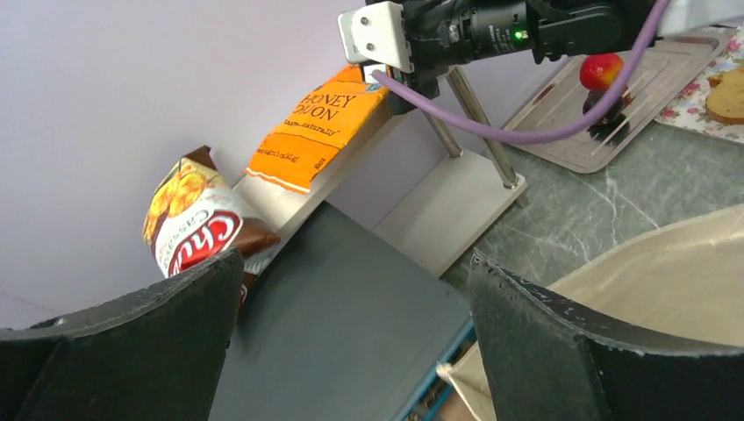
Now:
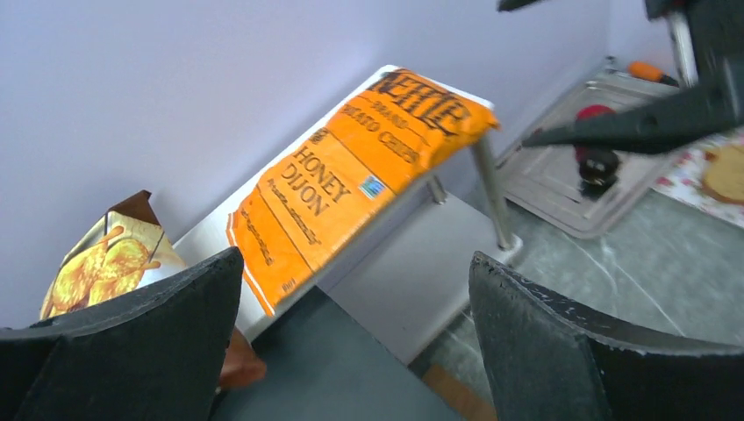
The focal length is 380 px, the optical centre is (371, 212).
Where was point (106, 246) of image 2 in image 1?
[180, 177]
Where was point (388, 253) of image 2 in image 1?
[411, 203]
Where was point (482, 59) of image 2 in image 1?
hidden
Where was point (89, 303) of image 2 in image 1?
[170, 210]
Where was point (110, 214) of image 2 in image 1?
[183, 159]
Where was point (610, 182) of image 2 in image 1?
[617, 121]
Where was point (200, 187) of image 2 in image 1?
[246, 144]
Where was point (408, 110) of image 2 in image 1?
hidden
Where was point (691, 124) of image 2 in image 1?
moved
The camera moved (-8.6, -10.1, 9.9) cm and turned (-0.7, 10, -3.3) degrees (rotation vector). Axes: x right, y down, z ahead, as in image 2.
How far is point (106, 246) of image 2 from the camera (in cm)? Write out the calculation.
Same point in image 1: (180, 177)
Lens distortion: small
With the camera's turn undone = (180, 177) rotated by (0.7, -10, 3.3) degrees = (90, 154)
Parallax in y = 154 - 246 = -92 px
Pixels from centre = 154 - 212 = -58 px
Depth = (focal length * move down - pixels from centre * move ahead) / parallax = (380 * (-10.1) - (-58) * 9.9) / (-92) = (-3838 - (-574.2)) / (-92) = -3263.8 / (-92) = 35.5 cm
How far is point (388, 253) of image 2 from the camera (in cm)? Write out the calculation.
Same point in image 1: (411, 203)
Lens distortion: small
With the camera's turn undone = (411, 203) rotated by (0.7, -10, 3.3) degrees = (345, 199)
Parallax in y = 199 - 253 = -54 px
Pixels from centre = 199 - 212 = -13 px
Depth = (focal length * move down - pixels from centre * move ahead) / parallax = (380 * (-10.1) - (-13) * 9.9) / (-54) = (-3838 - (-128.7)) / (-54) = -3709.3 / (-54) = 68.7 cm
